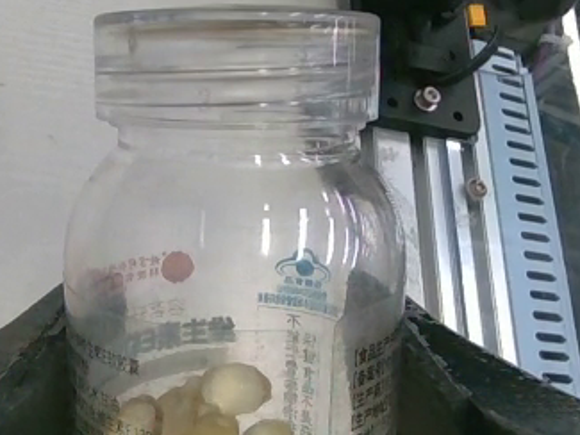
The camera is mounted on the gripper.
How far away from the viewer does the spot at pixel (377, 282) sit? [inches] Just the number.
3.8
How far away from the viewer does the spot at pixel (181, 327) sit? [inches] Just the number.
3.5
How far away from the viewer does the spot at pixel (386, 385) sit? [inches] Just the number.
4.0
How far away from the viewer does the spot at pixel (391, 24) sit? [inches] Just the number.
15.1
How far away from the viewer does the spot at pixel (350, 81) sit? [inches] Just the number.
3.5
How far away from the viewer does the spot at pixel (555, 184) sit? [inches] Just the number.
15.8
